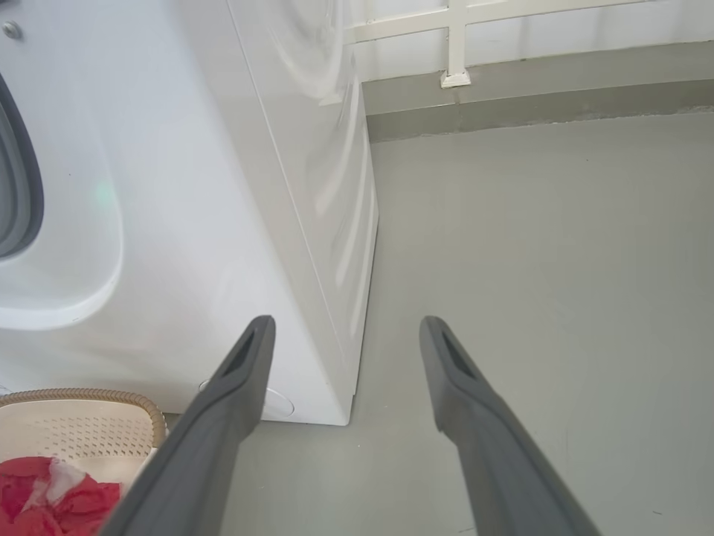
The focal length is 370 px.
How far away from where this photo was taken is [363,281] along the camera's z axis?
49.6 cm

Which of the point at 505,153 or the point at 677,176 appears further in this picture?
the point at 505,153

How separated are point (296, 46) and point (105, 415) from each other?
424 mm

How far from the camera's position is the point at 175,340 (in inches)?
12.53

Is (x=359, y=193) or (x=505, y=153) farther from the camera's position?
(x=505, y=153)

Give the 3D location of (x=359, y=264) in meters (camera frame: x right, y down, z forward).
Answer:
(0.003, -0.003, 0.467)

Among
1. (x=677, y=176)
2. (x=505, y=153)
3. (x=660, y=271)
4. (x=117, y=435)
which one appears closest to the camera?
(x=117, y=435)

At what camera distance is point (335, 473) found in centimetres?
39.2

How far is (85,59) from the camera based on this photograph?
14.9 cm

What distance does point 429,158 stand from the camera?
79.6 cm

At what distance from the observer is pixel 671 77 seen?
73.7cm

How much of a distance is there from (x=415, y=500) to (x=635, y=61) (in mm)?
974

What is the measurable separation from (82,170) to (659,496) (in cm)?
53.0

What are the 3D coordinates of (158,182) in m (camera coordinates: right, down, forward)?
(-0.109, -0.046, 0.193)

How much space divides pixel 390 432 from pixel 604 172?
59.5cm

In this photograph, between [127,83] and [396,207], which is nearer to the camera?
[127,83]

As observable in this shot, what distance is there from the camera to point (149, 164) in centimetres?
18.5

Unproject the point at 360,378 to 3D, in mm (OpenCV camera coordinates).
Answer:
(4, 141, 466)

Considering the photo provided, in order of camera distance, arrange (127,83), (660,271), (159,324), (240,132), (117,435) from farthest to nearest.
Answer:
1. (660,271)
2. (117,435)
3. (159,324)
4. (240,132)
5. (127,83)

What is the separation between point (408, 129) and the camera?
83.0 centimetres

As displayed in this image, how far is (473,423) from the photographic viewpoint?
0.232ft

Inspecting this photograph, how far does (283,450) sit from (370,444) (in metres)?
0.101
